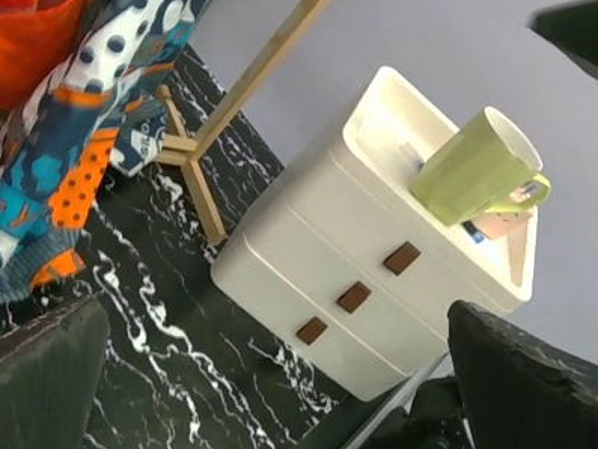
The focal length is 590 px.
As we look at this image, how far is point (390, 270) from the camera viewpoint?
628 mm

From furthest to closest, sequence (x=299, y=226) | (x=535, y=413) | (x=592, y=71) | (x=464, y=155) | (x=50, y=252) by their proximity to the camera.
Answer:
(x=299, y=226)
(x=464, y=155)
(x=50, y=252)
(x=592, y=71)
(x=535, y=413)

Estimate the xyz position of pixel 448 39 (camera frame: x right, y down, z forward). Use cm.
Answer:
(21.6, -26.8, 85.6)

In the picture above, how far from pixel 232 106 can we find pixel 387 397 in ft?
1.412

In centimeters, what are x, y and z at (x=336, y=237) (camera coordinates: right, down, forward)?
(4.0, 1.4, 62.8)

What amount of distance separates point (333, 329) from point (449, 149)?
0.251 metres

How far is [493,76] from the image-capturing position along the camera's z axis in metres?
0.835

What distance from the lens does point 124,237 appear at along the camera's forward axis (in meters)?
0.663

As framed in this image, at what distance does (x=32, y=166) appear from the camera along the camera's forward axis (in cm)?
35.3

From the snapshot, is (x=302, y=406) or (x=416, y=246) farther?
(x=302, y=406)

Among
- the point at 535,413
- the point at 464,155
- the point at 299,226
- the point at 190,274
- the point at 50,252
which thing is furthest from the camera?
the point at 190,274

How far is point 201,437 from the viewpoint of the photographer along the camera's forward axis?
0.571m

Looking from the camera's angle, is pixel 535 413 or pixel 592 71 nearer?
pixel 535 413

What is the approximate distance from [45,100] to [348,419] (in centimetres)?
52.9

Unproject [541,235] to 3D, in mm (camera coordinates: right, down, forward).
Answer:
(347, 16, 846)

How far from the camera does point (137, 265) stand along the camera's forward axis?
2.133 ft

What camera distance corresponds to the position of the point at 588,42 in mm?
423

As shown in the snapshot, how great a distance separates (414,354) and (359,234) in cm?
17.3

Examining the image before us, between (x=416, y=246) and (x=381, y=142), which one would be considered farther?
(x=381, y=142)

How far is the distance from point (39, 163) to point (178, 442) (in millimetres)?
318

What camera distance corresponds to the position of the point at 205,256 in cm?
72.8

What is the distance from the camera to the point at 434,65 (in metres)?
0.874

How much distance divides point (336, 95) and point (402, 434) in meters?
0.548
